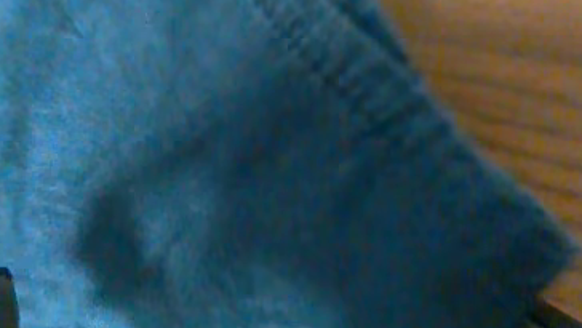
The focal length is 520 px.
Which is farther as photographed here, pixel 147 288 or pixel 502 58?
pixel 147 288

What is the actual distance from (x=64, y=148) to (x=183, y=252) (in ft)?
0.144

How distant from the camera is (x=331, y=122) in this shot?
12.2cm

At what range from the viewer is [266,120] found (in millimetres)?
124

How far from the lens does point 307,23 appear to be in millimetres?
119

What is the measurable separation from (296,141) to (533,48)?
2.08 inches

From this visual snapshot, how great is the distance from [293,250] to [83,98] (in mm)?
68

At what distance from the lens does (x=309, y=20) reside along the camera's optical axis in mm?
119

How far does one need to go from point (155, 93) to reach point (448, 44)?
69mm

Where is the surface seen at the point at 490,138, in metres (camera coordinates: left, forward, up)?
(-0.040, 0.112, 0.006)

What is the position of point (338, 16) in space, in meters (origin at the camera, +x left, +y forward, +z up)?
(-0.011, 0.118, 0.034)

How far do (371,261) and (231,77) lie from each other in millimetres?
53

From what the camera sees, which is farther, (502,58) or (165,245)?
(165,245)

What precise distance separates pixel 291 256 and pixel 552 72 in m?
0.068

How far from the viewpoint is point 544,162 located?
0.359ft

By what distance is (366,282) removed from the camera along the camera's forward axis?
0.122 metres

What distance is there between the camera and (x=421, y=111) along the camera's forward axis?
117mm

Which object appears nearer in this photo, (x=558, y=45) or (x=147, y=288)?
(x=558, y=45)

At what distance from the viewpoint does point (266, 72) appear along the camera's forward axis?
12.1 cm

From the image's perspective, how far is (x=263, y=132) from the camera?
0.124 meters

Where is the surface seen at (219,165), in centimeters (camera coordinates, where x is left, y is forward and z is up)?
(1.8, 12.7, 0.0)
